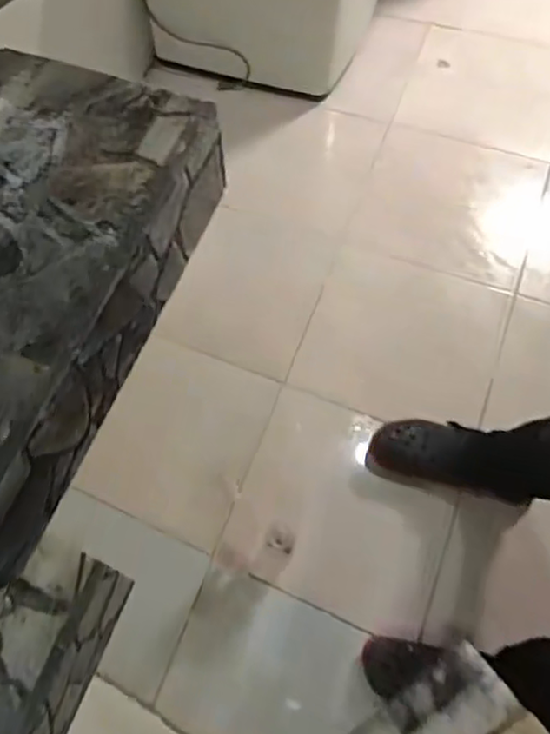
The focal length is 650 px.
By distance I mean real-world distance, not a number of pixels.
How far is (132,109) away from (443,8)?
76.77 inches

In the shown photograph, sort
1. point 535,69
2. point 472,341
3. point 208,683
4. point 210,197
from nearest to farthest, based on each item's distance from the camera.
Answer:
point 210,197
point 208,683
point 472,341
point 535,69

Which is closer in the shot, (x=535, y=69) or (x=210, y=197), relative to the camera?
(x=210, y=197)

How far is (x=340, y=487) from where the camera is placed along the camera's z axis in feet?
4.885

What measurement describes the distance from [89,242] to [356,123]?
1576mm

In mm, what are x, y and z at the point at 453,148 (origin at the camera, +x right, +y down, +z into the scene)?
(453, -591, 1796)

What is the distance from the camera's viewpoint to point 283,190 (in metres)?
1.650

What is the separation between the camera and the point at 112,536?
1.312 m

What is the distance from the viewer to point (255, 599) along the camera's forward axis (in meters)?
1.354

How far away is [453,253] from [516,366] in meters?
0.297

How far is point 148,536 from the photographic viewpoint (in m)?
1.340

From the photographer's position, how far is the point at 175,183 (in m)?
0.371

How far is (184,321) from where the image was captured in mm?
1509

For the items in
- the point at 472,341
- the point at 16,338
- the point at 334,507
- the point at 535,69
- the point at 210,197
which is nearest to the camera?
the point at 16,338

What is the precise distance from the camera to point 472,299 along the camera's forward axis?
64.05 inches

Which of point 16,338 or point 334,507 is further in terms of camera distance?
point 334,507

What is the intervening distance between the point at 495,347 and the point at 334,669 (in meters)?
0.782

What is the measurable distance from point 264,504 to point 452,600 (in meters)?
0.388

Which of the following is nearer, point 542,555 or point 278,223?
point 542,555

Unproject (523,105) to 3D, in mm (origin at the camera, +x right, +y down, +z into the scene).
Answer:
(652, -727, 1871)

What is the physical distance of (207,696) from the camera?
1269mm

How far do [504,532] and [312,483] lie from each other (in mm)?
368

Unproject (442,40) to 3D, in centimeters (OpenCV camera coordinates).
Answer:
(46.8, -96.3, 192.9)
